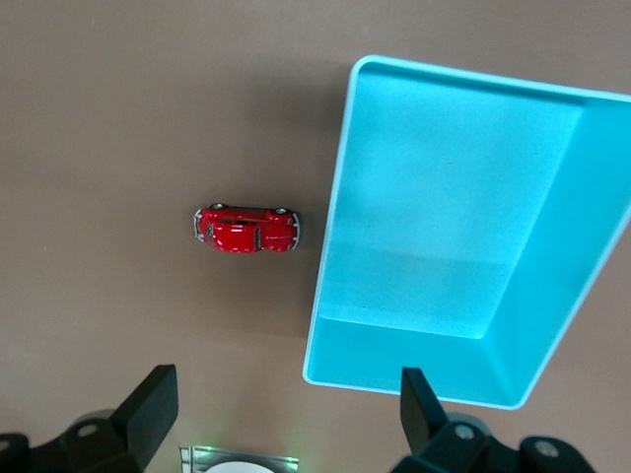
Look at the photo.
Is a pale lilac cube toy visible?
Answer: No
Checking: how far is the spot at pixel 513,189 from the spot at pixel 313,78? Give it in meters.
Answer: 0.239
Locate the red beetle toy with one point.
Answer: 247,229
